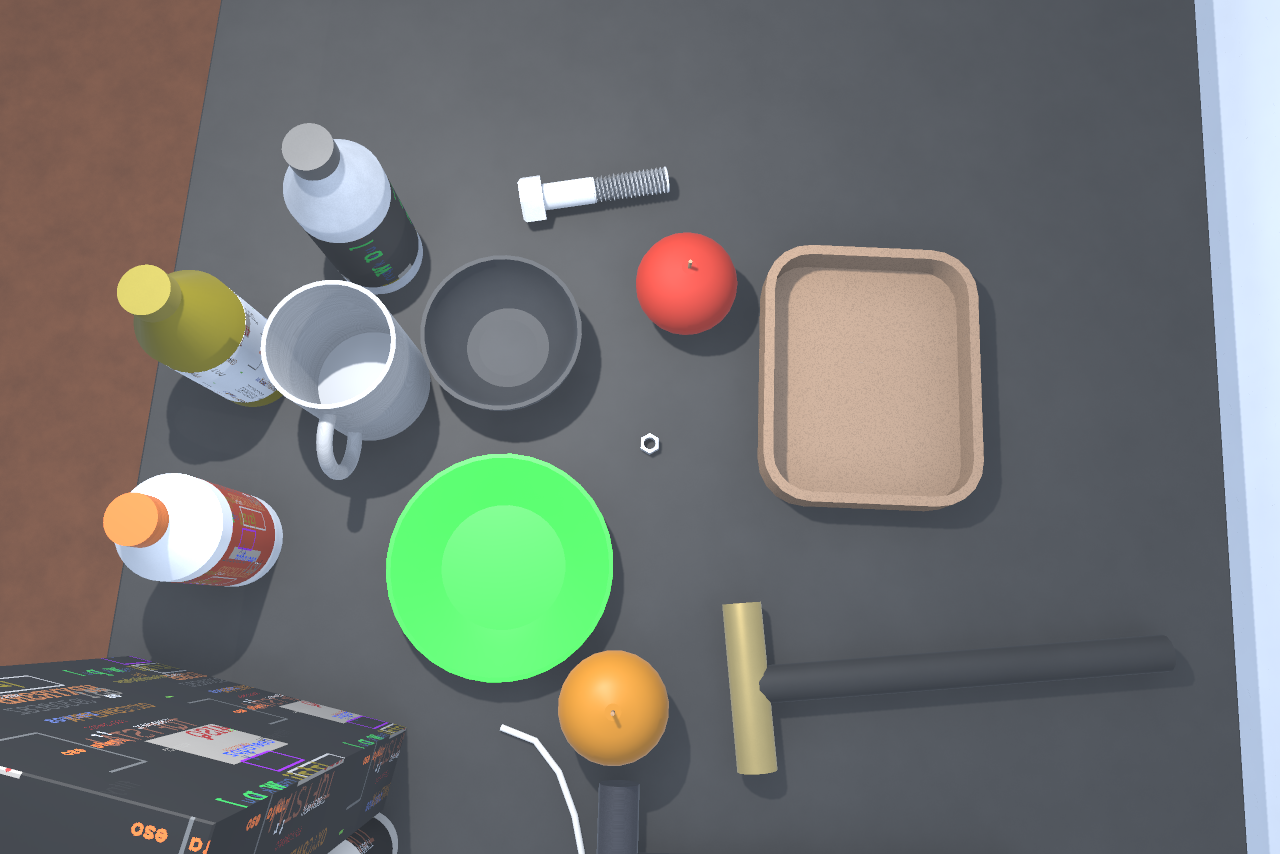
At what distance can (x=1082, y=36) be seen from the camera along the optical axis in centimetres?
74.8

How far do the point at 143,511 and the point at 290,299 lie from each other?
0.155 metres

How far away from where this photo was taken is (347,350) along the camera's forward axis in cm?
68.3

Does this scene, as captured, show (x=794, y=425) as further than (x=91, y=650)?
No

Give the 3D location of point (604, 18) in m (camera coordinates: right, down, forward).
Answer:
(-0.028, -0.327, 0.745)

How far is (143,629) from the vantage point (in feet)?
2.117

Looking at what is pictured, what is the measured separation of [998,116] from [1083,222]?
106mm

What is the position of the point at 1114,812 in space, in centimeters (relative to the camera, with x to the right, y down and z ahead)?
(32.1, 26.1, 63.1)

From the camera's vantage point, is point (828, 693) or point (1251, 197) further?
point (1251, 197)

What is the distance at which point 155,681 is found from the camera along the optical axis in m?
0.573

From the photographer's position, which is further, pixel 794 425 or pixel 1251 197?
pixel 1251 197

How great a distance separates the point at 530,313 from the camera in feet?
2.263

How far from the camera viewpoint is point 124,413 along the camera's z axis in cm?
140.9

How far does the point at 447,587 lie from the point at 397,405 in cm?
13.2

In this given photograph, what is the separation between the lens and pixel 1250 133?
735 mm

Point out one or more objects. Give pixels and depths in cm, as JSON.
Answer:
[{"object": "tray", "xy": [869, 379], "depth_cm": 68.6}, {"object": "bottle", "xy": [350, 209], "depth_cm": 57.7}]

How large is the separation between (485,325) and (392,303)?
73 millimetres

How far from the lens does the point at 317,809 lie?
0.467 meters
